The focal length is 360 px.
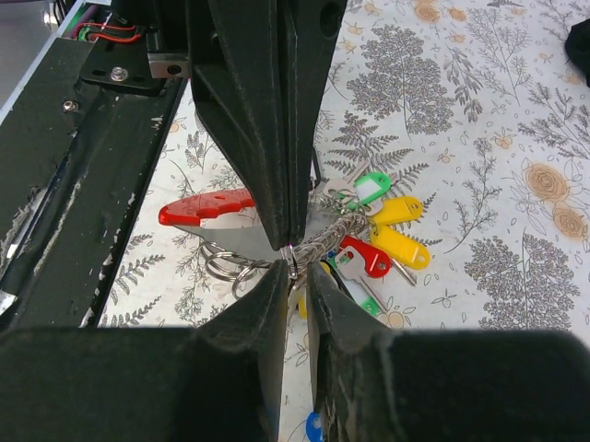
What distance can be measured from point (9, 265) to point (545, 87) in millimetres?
502

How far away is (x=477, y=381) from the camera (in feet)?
0.102

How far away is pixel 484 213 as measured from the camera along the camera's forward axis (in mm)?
297

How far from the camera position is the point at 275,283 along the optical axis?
0.376ft

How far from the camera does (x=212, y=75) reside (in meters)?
0.140

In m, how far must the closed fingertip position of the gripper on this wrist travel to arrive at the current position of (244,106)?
0.068

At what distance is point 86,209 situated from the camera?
0.863ft

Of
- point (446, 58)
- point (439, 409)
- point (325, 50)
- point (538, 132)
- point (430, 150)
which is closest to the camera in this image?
point (439, 409)

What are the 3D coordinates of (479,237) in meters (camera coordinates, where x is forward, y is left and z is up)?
(0.286, -0.145, -0.010)

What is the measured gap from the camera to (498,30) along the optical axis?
1.345 feet

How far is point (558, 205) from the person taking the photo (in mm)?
308

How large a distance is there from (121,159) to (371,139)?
20.9cm

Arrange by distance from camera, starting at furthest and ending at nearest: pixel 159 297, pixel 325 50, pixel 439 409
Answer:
pixel 159 297 > pixel 325 50 > pixel 439 409

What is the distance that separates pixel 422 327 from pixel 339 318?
188 millimetres

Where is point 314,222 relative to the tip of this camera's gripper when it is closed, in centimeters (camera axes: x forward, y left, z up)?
(12.8, -1.3, 2.1)

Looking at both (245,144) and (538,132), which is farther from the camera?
(538,132)

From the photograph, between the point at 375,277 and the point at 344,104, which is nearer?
the point at 375,277

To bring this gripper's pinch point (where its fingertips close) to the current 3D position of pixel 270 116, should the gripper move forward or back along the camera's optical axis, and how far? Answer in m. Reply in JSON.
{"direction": "back", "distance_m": 0.031}

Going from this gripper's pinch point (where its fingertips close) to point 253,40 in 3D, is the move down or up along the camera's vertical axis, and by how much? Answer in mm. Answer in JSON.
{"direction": "up", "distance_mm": 74}

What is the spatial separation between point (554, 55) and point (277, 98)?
0.434 meters

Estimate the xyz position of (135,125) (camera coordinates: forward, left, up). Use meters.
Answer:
(0.300, 0.137, 0.083)

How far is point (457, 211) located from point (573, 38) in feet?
0.925

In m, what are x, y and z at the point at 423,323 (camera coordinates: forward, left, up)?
(0.251, -0.087, -0.069)

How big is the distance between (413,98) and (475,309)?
20.5cm

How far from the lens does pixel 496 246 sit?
284mm

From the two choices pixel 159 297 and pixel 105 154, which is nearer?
pixel 159 297

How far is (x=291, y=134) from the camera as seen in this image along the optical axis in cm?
12.4
